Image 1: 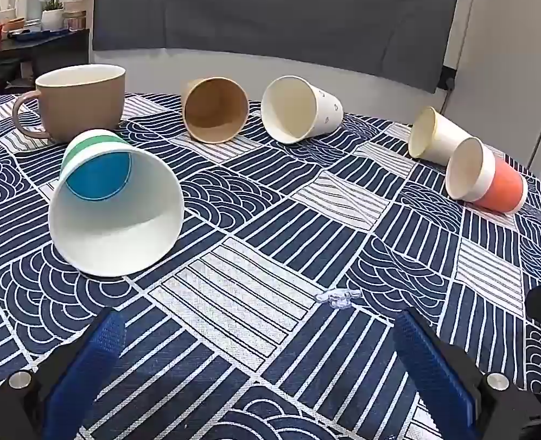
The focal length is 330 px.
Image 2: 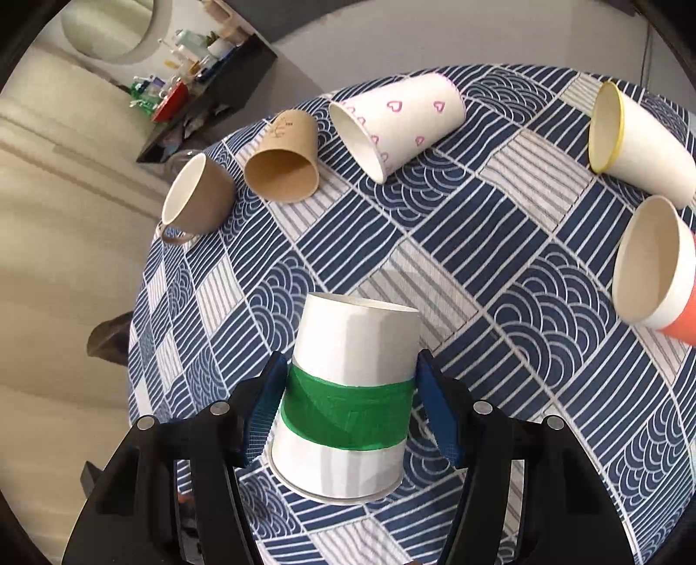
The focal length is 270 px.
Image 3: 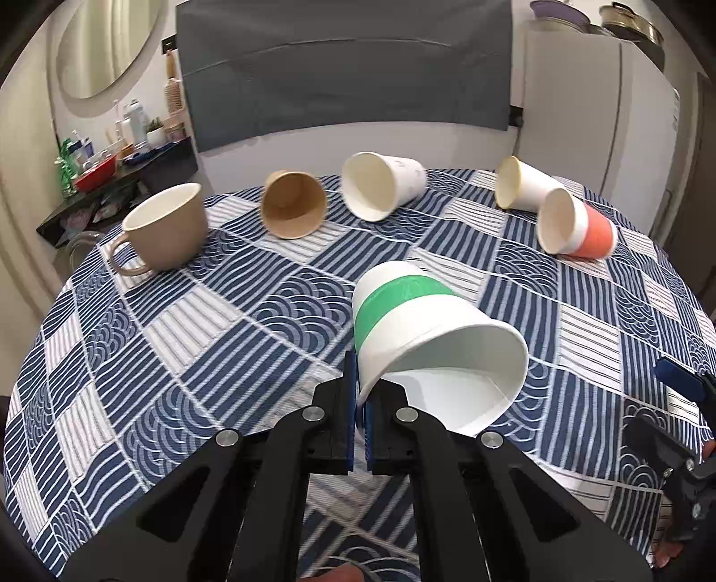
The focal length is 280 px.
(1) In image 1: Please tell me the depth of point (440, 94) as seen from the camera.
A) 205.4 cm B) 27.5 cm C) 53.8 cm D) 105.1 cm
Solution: D)
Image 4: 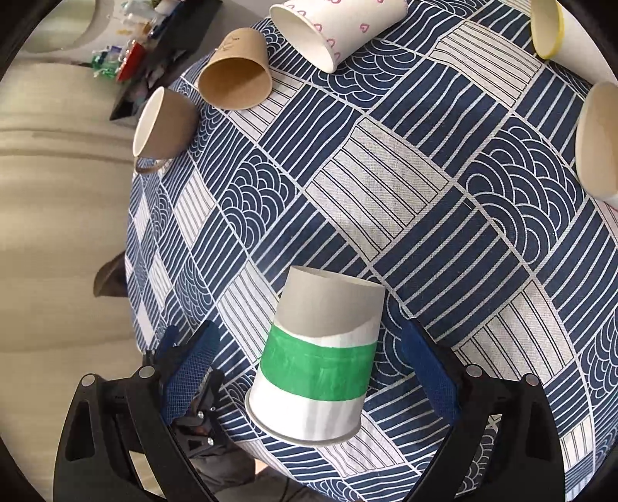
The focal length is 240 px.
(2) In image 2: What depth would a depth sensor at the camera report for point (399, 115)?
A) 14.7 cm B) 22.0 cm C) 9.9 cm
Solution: A)
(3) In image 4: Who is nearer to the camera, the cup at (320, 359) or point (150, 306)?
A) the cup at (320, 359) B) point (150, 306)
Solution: A)
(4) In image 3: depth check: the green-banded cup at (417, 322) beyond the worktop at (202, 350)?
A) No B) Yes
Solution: A)
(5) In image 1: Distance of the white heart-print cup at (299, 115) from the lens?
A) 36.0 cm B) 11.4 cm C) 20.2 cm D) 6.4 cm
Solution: A)
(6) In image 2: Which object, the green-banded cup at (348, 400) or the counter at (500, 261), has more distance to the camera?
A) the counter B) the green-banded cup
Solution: A)
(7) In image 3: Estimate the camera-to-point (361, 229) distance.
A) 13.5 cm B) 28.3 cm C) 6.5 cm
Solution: B)
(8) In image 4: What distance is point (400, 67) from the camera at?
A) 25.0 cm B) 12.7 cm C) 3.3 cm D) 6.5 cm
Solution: B)
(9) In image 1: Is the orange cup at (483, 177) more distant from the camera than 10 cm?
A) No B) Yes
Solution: B)
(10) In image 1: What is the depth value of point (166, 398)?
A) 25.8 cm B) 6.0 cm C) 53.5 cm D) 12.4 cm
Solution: D)
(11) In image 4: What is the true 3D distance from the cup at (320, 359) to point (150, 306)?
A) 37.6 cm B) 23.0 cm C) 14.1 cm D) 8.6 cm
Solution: A)
